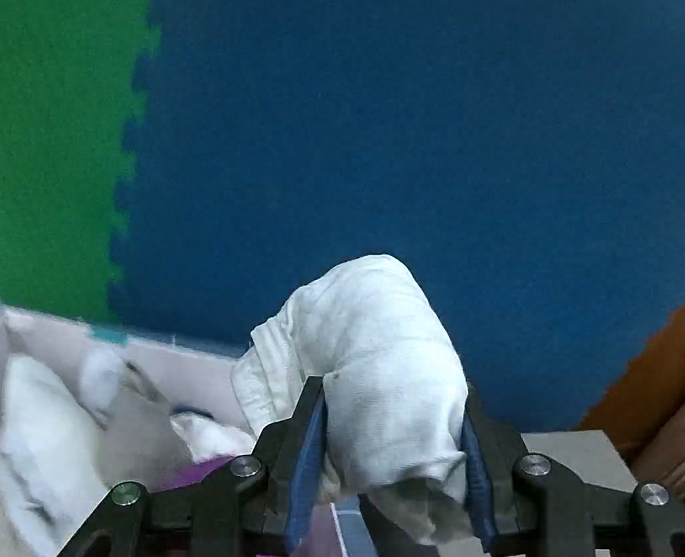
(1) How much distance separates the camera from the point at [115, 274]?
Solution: The depth is 0.440 m.
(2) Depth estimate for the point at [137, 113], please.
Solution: It's about 0.349 m away.
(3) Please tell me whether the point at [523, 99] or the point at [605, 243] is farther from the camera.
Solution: The point at [605, 243] lies farther out.
